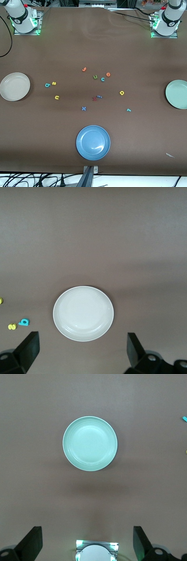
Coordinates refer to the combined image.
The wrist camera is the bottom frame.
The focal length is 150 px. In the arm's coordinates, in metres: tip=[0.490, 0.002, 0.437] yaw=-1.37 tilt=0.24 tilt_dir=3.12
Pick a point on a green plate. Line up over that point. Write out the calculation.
Green plate: at (90, 443)
Going straight down, the gripper lands at: (101, 450)
Offset right in the picture ≈ -0.041 m
Offset up in the picture ≈ 0.025 m
Picture right, in the arm's axes = (cos(yaw), sin(yaw)) = (cos(-1.37), sin(-1.37)) = (0.199, -0.980)
Picture up, in the arm's axes = (-sin(yaw), cos(yaw)) = (0.980, 0.199)
Move = offset right × picture right + offset up × picture up = -0.041 × (0.199, -0.980) + 0.025 × (0.980, 0.199) = (0.016, 0.045) m
Target = tip + move = (0.490, 0.002) + (0.016, 0.045) = (0.506, 0.047) m
Length of the move = √(0.016² + 0.045²) = 0.048 m
Lined up already (within 0.02 m)? 0.048 ≥ 0.02, so no
